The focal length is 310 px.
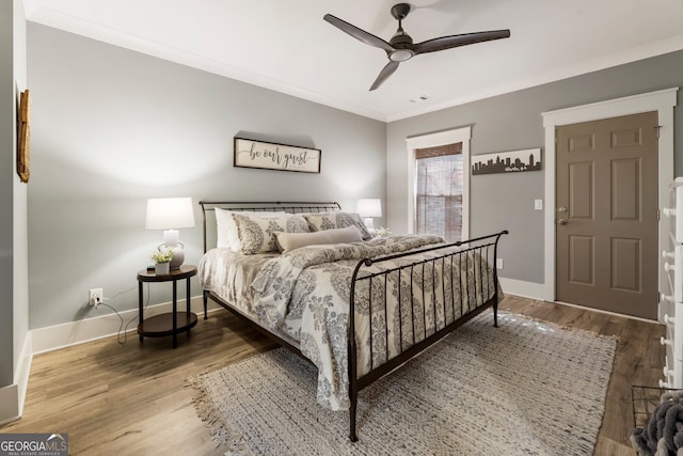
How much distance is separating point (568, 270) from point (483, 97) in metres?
2.39

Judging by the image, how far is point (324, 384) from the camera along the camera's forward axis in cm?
154

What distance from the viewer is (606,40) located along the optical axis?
2.82 meters

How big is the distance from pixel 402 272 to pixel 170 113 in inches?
106

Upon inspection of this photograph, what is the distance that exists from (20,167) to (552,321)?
4.34 metres

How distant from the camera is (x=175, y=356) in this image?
2369mm

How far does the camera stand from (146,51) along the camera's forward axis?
112 inches

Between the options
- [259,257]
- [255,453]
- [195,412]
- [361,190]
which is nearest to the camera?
[255,453]

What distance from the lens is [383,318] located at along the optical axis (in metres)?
1.69

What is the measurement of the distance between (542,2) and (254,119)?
2.87 m

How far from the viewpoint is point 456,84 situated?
151 inches

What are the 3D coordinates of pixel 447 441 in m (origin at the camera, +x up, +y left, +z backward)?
(-1.04, -0.52, -1.50)

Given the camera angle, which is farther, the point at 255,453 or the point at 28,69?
the point at 28,69

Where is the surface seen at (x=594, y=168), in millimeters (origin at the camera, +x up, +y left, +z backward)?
(640, -2716, -3285)

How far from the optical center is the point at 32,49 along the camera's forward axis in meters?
2.33

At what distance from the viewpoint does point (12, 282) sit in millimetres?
1642

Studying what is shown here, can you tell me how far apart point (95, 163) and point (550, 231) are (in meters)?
4.67

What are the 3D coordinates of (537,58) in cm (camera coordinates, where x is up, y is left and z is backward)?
(175, -202, -316)

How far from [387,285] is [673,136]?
326 cm

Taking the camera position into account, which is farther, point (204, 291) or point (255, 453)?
point (204, 291)

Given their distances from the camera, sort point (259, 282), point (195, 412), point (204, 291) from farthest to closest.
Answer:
1. point (204, 291)
2. point (259, 282)
3. point (195, 412)

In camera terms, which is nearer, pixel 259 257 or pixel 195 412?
pixel 195 412

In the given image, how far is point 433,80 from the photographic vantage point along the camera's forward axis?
12.2 ft
